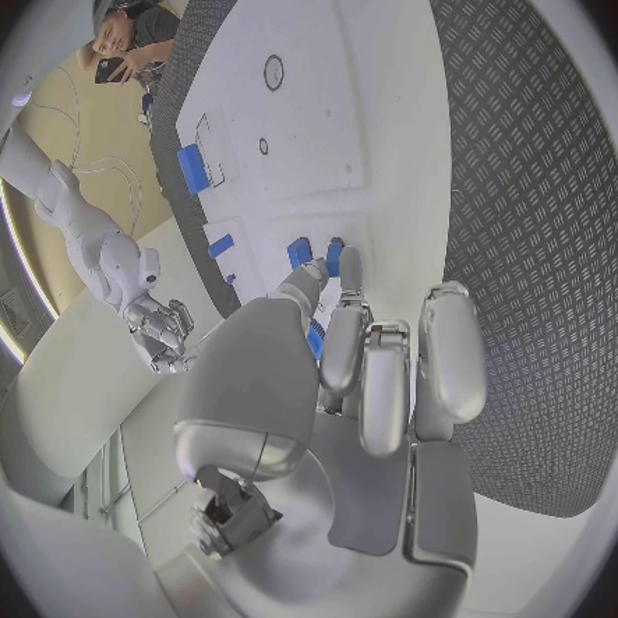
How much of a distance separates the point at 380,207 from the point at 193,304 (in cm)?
168.3

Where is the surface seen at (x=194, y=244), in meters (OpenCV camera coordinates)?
(-0.343, -0.154, 0.492)

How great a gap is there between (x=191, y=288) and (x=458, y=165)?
1.702 meters

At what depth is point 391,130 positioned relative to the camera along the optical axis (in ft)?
0.256

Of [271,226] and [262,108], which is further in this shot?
[271,226]

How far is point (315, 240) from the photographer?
152 mm

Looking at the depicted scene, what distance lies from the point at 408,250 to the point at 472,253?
0.041 metres

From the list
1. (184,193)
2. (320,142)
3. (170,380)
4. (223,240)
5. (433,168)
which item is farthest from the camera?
(170,380)

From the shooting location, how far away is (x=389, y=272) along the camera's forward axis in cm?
12.6

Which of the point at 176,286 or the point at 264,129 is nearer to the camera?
the point at 264,129

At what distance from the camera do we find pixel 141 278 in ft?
0.732

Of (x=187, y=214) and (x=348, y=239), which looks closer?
(x=348, y=239)

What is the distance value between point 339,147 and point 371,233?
50 mm

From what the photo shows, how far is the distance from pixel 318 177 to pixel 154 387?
1.709 meters

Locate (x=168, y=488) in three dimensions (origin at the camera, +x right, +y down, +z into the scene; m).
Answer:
(-0.804, 0.824, 0.708)

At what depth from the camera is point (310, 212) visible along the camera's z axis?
144mm

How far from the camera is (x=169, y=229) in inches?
45.60

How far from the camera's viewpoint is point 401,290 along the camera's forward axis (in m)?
0.127

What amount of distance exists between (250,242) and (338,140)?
172 millimetres

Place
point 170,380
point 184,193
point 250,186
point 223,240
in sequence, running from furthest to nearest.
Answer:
1. point 170,380
2. point 184,193
3. point 223,240
4. point 250,186

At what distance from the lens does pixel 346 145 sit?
0.094 meters

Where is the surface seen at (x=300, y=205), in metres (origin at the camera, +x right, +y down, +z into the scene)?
(-0.007, -0.069, 0.148)

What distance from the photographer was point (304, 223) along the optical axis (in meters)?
0.151
